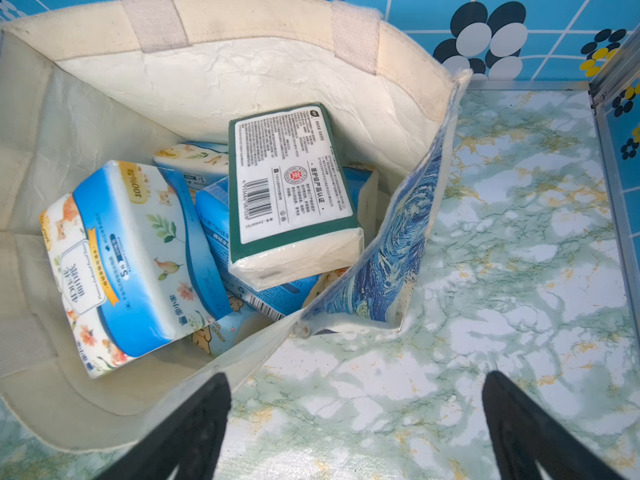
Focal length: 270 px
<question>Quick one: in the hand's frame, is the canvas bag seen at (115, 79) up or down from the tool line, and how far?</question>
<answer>0.097 meters up.</answer>
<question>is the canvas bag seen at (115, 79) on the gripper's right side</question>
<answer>No.</answer>
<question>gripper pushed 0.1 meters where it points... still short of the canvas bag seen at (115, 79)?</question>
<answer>Yes.</answer>
